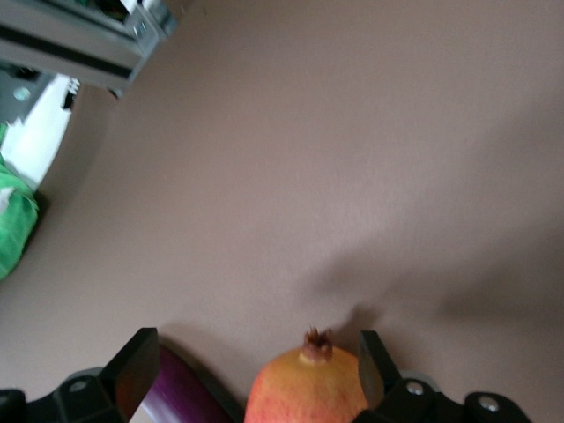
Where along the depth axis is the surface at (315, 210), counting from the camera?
21.7 cm.

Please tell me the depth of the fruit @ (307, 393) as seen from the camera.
16.2 cm.

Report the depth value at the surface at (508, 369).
16.9 cm.

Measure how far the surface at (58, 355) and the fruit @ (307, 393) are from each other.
35.3 cm.

